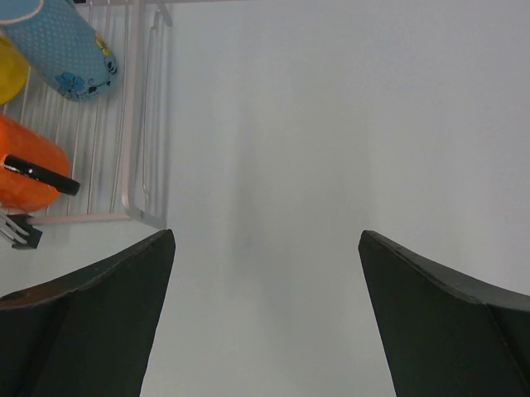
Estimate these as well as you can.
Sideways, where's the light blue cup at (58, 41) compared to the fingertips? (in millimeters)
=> 194 mm to the left
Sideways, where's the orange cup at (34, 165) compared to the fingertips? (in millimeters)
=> 209 mm to the left
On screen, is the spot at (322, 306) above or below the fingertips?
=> below
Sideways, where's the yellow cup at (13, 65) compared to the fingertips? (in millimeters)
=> 304 mm to the left
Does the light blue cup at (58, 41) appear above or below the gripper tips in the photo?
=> above
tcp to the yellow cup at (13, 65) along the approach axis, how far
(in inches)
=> 11.4 in
